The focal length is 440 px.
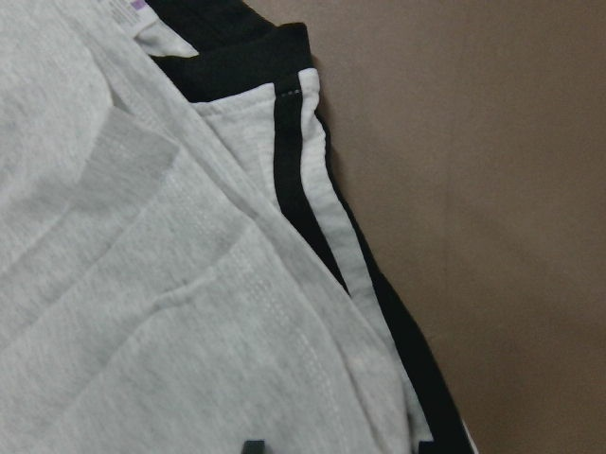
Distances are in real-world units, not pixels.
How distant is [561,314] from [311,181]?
10.1cm

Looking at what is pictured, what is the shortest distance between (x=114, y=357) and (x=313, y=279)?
0.089 metres

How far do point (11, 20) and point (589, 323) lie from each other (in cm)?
28.3

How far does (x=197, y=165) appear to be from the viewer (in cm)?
18.2

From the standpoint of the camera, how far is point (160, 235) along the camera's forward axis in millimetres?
181

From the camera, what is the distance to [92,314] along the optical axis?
0.597 feet

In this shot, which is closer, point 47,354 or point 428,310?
point 428,310

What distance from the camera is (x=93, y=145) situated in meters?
0.195

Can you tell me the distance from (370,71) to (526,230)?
0.282ft

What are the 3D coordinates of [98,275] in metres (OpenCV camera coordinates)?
(-0.087, 0.021, 0.184)

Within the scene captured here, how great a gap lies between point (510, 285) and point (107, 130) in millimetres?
178

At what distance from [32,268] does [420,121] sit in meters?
0.177

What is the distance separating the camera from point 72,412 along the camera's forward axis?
0.181 m

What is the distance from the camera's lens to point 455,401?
0.157 meters

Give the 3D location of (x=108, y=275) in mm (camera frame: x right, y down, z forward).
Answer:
(-82, 21, 183)

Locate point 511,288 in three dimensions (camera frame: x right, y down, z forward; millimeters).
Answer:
(75, 23, 158)

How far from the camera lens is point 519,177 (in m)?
0.162

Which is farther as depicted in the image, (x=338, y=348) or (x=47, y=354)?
(x=47, y=354)

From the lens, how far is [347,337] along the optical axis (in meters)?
0.162

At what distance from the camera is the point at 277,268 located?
0.547ft
